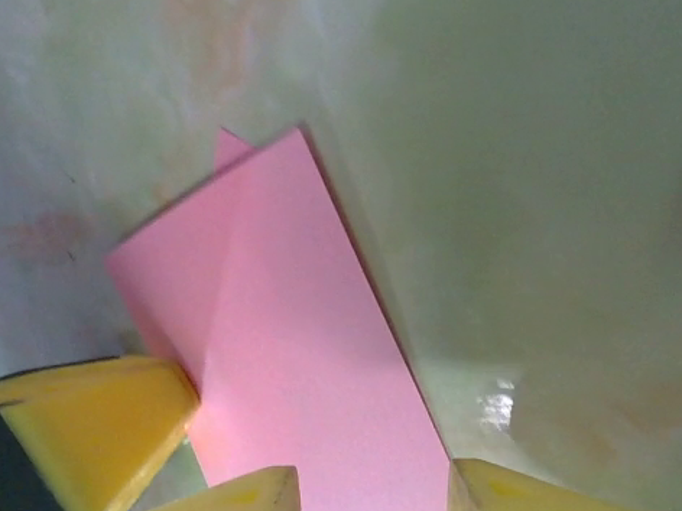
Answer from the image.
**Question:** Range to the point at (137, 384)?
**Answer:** 14.7 cm

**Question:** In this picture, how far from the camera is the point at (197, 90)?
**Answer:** 12.1 cm

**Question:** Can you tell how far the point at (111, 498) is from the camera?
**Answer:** 13.3 cm

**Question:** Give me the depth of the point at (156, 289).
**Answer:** 15.9 cm

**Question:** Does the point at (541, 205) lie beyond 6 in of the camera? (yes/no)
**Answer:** no

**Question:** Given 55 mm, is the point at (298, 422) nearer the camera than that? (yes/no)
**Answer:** no

